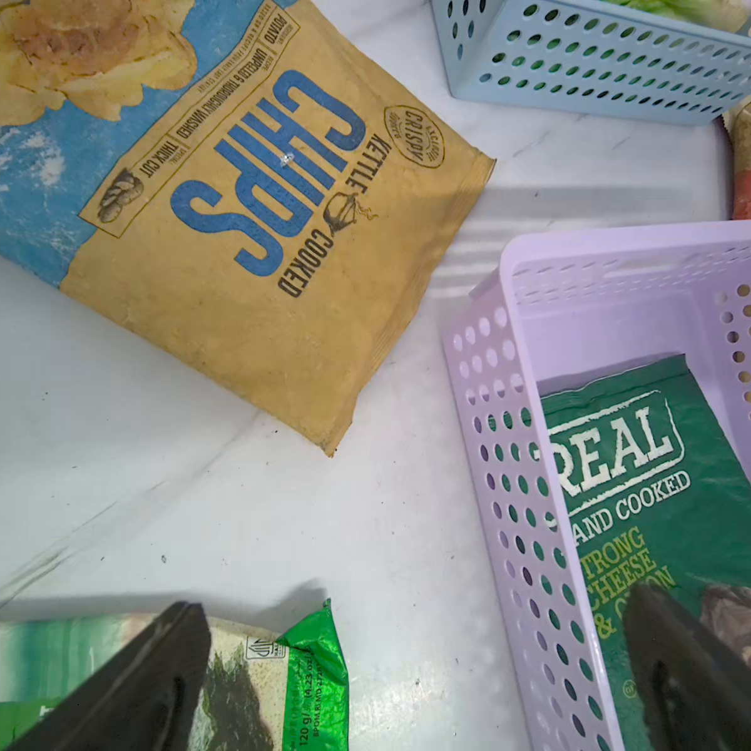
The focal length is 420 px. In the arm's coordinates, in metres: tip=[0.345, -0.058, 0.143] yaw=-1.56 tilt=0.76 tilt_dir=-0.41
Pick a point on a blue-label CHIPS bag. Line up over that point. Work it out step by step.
Blue-label CHIPS bag: at (181, 152)
Spot straight below the gripper: (299, 539)
Offset right in the image ≈ -0.066 m
Offset up in the image ≈ 0.168 m
Image right, in the arm's axes = (cos(yaw), sin(yaw)) = (cos(-1.56), sin(-1.56)) = (0.011, -1.000)
Image up, in the arm's axes = (-sin(yaw), cos(yaw)) = (1.000, 0.011)
Move = offset right × image right + offset up × image up = -0.066 × (0.011, -1.000) + 0.168 × (1.000, 0.011) = (0.167, 0.068) m
New position = tip + move = (0.345, -0.058) + (0.167, 0.068) = (0.512, 0.010) m
Length of the move = √(0.167² + 0.068²) = 0.180 m
Lined up before the move (within 0.02 m)? 0.180 ≥ 0.02, so no
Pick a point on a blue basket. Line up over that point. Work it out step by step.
Blue basket: at (577, 56)
Spot straight below the gripper: (299, 539)
Offset right in the image ≈ 0.151 m
Offset up in the image ≈ 0.268 m
Image right, in the arm's axes = (cos(yaw), sin(yaw)) = (cos(-1.56), sin(-1.56)) = (0.011, -1.000)
Image up, in the arm's axes = (-sin(yaw), cos(yaw)) = (1.000, 0.011)
Move = offset right × image right + offset up × image up = 0.151 × (0.011, -1.000) + 0.268 × (1.000, 0.011) = (0.270, -0.148) m
New position = tip + move = (0.345, -0.058) + (0.270, -0.148) = (0.615, -0.206) m
Length of the move = √(0.270² + (-0.148)²) = 0.308 m
Lined up before the move (within 0.02 m)? 0.308 ≥ 0.02, so no
